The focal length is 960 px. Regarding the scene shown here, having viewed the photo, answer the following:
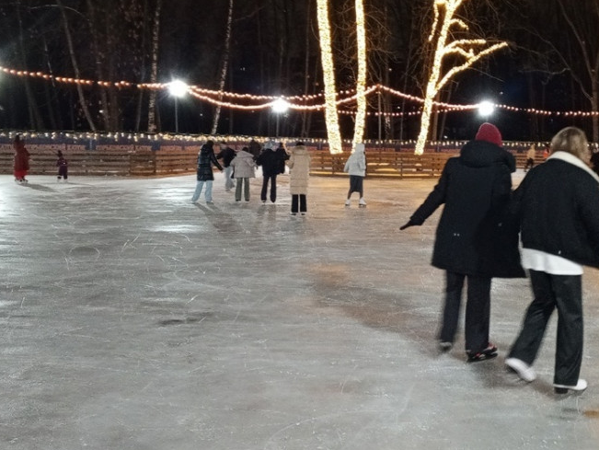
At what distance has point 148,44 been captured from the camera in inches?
1693

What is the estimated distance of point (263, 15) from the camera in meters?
49.2

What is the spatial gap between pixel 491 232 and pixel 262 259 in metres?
5.47

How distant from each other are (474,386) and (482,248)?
31.6 inches

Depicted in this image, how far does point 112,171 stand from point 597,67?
24800 mm

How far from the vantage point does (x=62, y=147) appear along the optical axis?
33.0 metres

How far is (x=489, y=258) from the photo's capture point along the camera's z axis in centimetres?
553

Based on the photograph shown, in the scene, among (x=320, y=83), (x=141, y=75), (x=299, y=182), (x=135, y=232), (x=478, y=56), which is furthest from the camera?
(x=320, y=83)

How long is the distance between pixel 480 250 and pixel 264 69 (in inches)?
1808

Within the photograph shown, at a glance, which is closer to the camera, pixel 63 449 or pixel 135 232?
pixel 63 449

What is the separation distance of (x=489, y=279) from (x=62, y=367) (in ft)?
8.41

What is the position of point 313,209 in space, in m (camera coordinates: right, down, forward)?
(0.28, -0.31, 18.80)

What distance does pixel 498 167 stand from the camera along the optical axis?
220 inches

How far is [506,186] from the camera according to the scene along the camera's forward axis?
547 cm

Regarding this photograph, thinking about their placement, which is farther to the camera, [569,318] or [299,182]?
[299,182]

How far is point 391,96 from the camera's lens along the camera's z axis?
46872mm

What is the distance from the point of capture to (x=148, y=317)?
7.33 metres

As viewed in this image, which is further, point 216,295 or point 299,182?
point 299,182

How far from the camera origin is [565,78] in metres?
55.8

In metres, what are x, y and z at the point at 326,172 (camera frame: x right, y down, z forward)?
(0.97, -1.89, 34.47)

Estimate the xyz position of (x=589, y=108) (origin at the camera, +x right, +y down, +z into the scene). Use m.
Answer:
(16.61, -6.68, 53.60)

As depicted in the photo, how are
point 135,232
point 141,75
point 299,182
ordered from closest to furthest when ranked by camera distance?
point 135,232
point 299,182
point 141,75

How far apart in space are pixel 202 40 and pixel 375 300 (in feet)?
139
